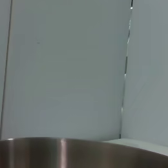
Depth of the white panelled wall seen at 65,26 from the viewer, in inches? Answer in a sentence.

The range from the camera to the white panelled wall seen at 65,26 is 30.5 inches.

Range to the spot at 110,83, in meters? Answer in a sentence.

The camera is separated from the spot at 110,83 by 0.930 meters.

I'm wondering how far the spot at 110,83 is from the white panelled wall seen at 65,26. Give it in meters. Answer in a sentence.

In the real scene, the white panelled wall seen at 65,26 and the spot at 110,83 are separated by 0.214 meters, point to point.

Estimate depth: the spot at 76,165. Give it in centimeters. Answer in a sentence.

In camera coordinates, the spot at 76,165 has a depth of 43.4 centimeters.

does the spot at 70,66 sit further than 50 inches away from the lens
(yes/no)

no

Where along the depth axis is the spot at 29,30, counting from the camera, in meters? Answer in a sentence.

Along the camera's viewing axis, the spot at 29,30 is 0.697 meters out.

